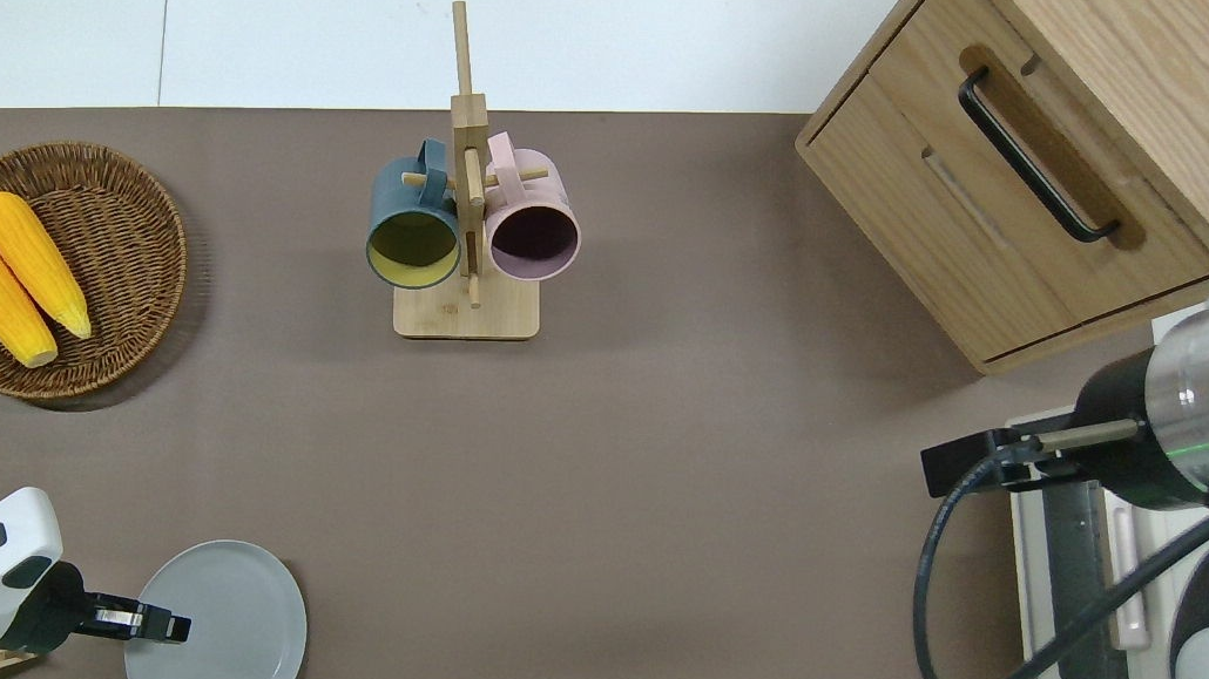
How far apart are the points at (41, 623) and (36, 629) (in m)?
0.005
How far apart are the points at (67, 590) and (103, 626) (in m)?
0.044
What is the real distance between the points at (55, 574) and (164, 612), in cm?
9.9
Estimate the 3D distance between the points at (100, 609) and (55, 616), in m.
0.038
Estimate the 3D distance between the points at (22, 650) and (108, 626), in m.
0.061
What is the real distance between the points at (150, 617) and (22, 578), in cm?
11.7
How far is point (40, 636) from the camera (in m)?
0.621
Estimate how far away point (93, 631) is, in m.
0.670
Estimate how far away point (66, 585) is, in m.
0.637
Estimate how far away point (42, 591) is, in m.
0.618
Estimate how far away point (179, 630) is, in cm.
74.0
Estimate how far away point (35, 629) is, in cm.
61.5
